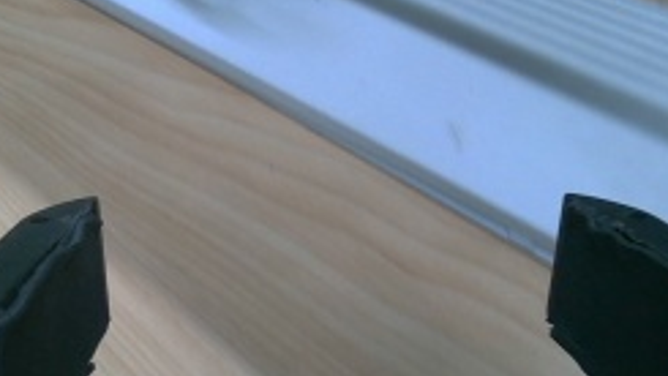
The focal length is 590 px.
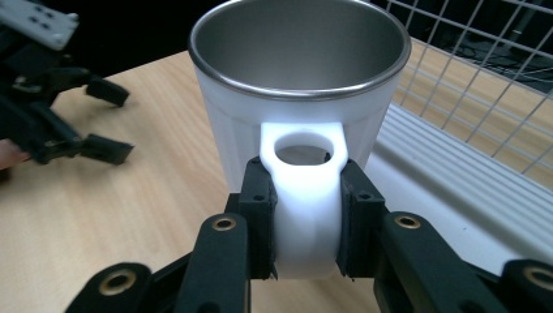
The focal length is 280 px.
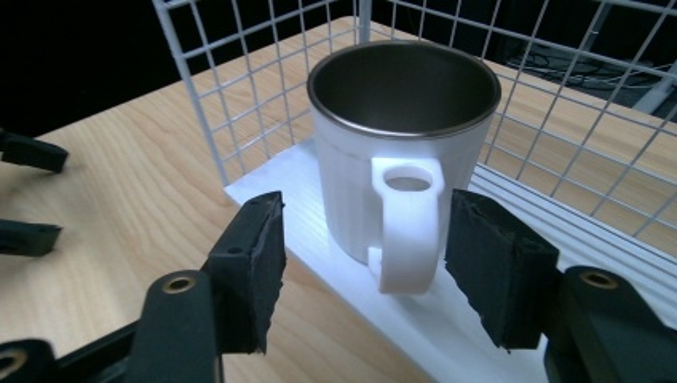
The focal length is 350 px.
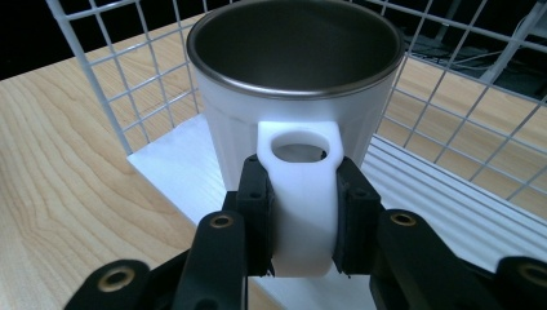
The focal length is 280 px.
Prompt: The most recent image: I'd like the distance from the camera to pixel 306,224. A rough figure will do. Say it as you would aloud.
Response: three inches

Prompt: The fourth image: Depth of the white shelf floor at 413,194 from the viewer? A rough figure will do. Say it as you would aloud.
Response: eight inches

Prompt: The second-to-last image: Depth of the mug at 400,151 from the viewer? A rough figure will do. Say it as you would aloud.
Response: six inches

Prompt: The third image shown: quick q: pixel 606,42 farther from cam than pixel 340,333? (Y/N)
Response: Y

